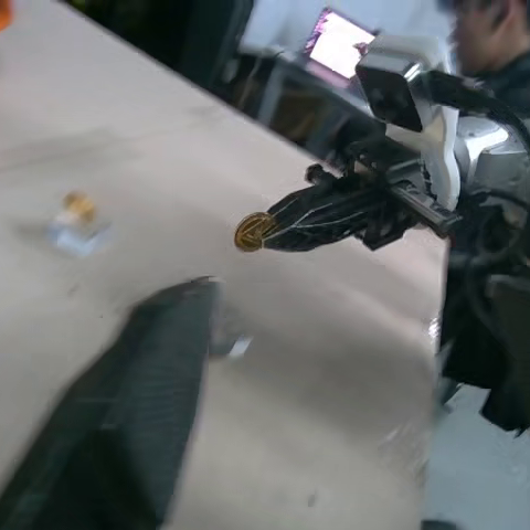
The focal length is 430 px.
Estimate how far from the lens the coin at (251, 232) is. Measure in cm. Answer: About 27.6 cm.
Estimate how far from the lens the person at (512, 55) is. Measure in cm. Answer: About 92.4 cm.
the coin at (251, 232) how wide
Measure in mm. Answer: About 18 mm.
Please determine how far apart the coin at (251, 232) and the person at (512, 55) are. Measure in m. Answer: About 0.911 m.
